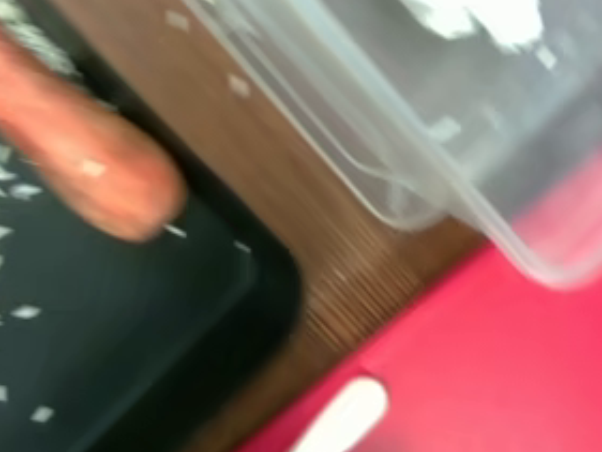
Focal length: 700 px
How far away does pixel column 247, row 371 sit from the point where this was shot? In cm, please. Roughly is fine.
The camera is 27 cm from pixel column 247, row 371.
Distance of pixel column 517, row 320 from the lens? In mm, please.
Depth: 333 mm.
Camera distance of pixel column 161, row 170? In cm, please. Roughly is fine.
Around 24 cm.
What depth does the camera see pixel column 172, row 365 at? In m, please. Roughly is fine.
Close to 0.28 m.
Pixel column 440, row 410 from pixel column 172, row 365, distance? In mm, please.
approx 132 mm
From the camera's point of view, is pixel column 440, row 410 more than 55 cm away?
Nope.
